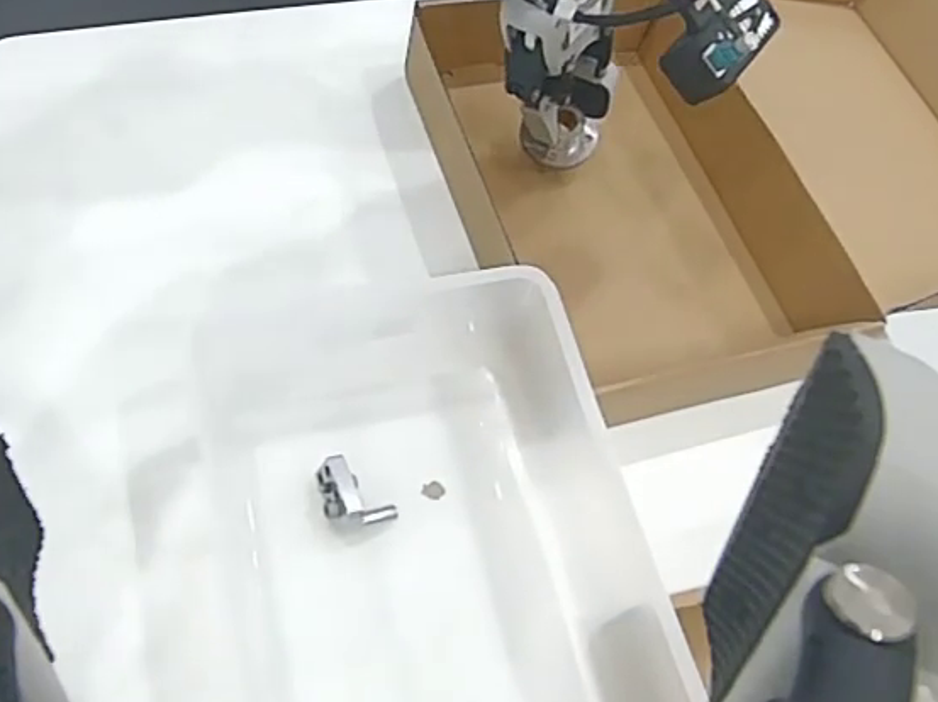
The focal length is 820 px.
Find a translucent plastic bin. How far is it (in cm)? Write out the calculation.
Pixel: (472, 680)
Edges: (232, 613), (644, 546)
Apparent size = √((644 − 232)² + (613 − 546)²) = 417 px
Actual size ≈ 21.1 cm
Distance from the camera = focal length × actual size / apparent size = 820 × 21.1 / 417 = 41.5 cm
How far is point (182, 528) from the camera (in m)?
0.436
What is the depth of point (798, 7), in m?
0.665
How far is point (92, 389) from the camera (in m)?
0.464
